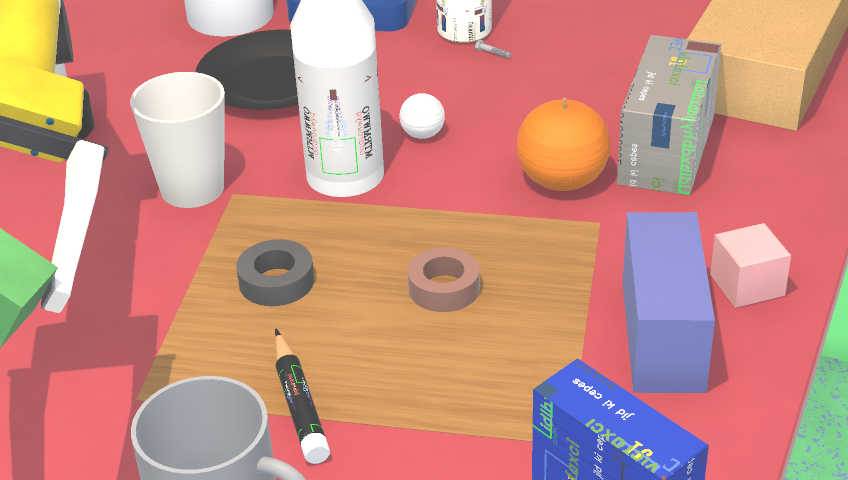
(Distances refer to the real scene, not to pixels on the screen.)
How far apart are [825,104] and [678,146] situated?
20.5 cm

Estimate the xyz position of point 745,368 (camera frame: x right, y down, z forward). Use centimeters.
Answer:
(23.1, 9.2, 105.4)

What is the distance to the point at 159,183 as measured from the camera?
1227mm

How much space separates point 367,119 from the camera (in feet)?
3.94

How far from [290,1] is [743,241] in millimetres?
563

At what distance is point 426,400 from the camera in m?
1.04

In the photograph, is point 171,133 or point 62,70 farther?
point 62,70

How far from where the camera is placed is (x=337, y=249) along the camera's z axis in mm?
1179

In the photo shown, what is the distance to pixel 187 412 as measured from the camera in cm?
93.6

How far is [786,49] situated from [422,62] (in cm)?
34.1

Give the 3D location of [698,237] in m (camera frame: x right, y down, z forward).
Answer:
(0.199, -0.002, 1.065)

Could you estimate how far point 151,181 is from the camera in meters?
1.26

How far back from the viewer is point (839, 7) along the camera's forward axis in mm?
1343

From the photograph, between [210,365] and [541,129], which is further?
[541,129]

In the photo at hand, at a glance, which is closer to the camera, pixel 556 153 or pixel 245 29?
pixel 556 153

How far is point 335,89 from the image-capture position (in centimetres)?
117.0

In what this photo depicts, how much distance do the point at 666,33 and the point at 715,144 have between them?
0.631 ft
